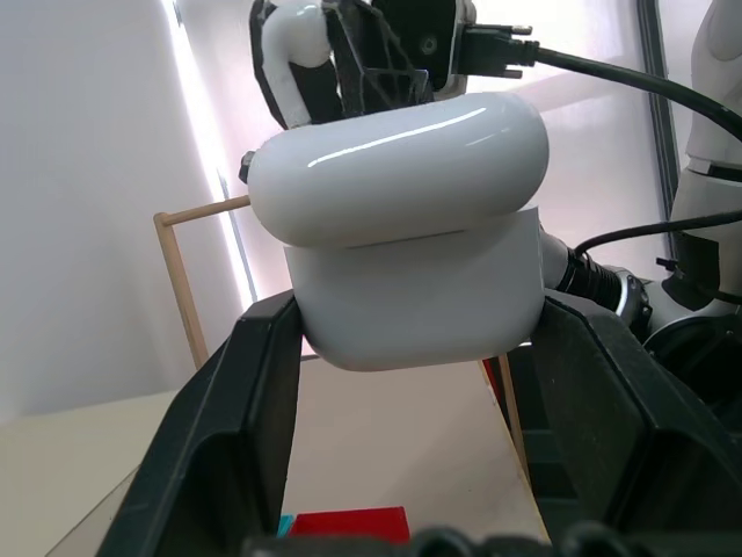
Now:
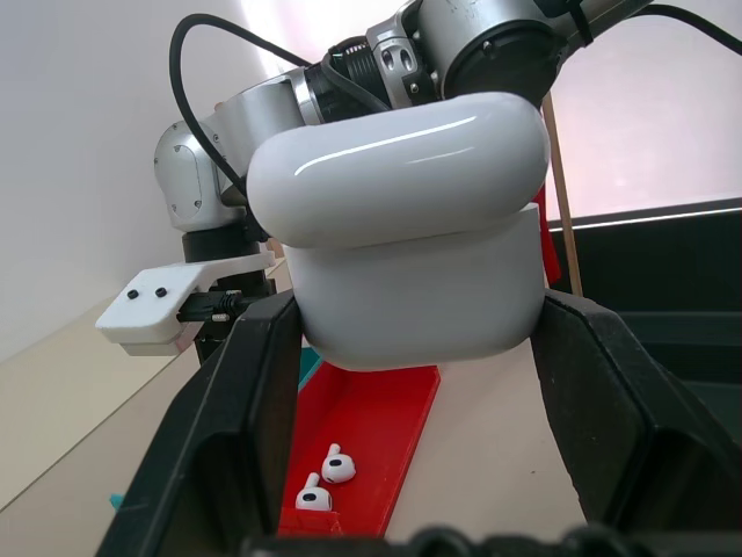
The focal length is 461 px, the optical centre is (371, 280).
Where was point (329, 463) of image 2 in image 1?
out of view
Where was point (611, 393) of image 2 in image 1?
on the gripper
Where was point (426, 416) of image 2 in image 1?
out of view
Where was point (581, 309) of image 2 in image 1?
on the gripper
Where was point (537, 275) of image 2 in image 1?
on the gripper
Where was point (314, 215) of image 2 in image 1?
moved
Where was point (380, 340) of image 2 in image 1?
moved
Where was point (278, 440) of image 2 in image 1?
on the gripper
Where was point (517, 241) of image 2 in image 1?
on the gripper
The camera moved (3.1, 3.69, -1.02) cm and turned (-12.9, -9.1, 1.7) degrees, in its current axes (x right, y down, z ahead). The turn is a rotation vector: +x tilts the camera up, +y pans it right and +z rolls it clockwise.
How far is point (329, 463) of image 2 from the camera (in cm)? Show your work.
Match in image 1: out of view, so can't triangulate
Depth: about 24.6 cm
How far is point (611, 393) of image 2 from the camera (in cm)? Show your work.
Match in image 1: it moves with the camera, so can't triangulate
Depth: about 6.4 cm
